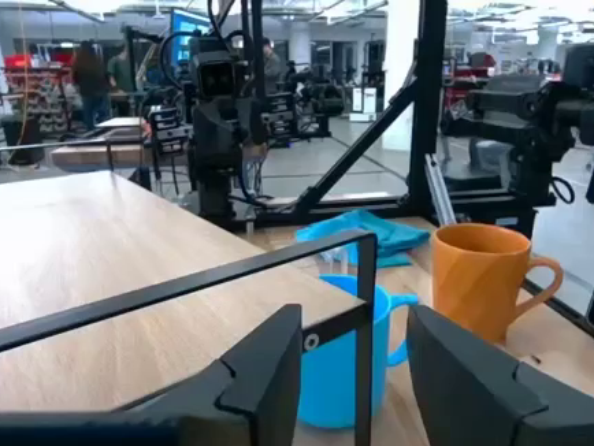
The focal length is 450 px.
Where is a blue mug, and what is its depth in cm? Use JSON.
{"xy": [326, 405], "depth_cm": 30.7}
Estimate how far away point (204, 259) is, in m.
0.252
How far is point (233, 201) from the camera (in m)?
0.772
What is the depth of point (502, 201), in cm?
84.7
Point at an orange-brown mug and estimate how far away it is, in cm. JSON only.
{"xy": [485, 261], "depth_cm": 39.6}
